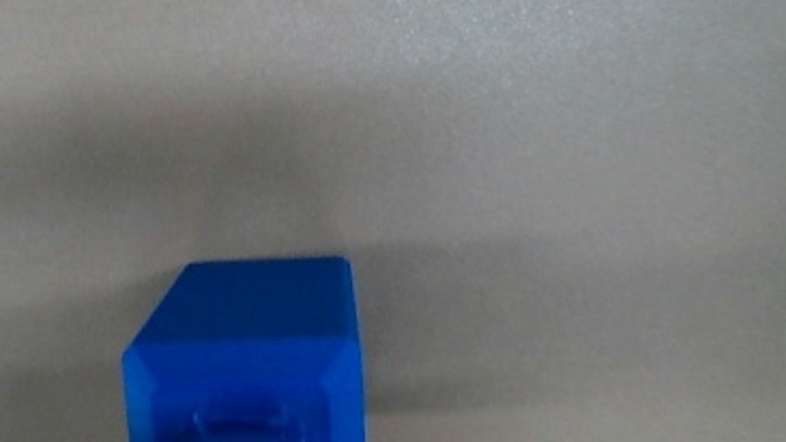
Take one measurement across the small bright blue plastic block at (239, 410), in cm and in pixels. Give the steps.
Actual size ≈ 4.5 cm
Endpoints: (129, 414), (363, 406)
Size in pixels = √((363 − 129)² + (414 − 406)²) = 234 px
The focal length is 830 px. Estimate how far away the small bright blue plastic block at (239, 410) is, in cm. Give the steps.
Depth = focal length × actual size / size in pixels = 830 × 4.5 / 234 = 16.0 cm
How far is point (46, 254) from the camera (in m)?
0.225
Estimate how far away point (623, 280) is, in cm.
22.0
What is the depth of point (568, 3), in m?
0.210
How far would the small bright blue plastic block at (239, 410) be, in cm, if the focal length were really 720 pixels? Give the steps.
Depth = focal length × actual size / size in pixels = 720 × 4.5 / 234 = 13.8 cm
